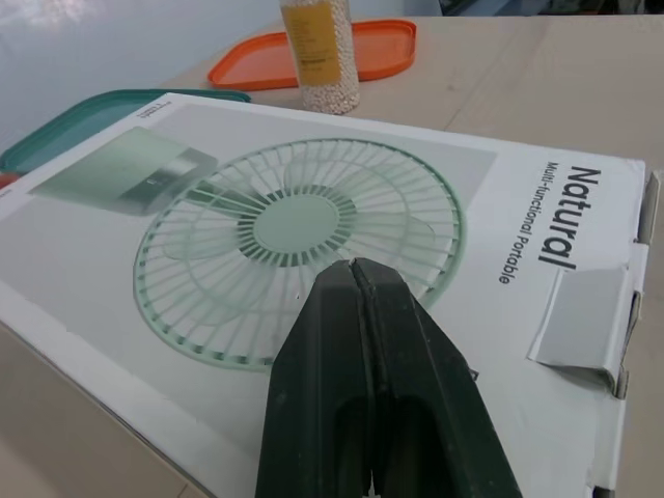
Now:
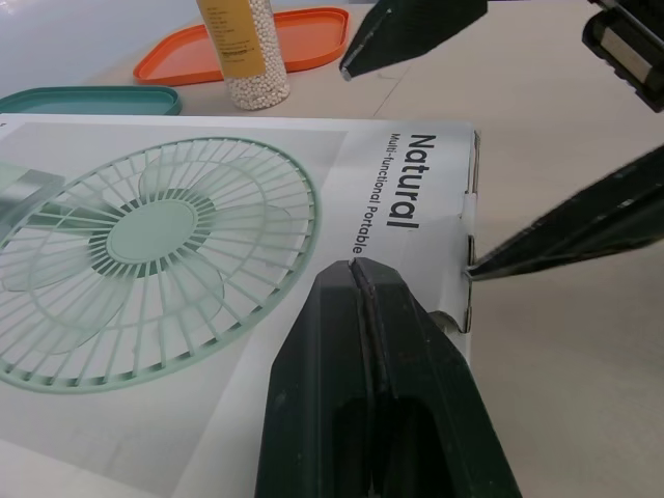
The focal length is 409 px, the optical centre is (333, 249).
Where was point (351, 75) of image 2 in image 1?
moved
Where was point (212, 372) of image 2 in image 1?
hidden
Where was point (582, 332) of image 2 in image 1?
out of view
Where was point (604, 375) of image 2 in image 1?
out of view
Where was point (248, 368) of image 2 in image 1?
hidden
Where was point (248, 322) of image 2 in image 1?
hidden
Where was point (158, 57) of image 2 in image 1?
[226, 64]
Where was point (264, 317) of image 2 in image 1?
hidden
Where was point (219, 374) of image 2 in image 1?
hidden
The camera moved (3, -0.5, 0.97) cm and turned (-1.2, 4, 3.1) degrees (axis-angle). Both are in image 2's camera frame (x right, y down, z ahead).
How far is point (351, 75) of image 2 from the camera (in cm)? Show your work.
In image 1: it moved, so can't triangulate
Depth ≈ 13.1 cm
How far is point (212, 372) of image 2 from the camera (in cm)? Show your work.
In image 1: hidden, so can't triangulate
Depth ≈ 9.4 cm
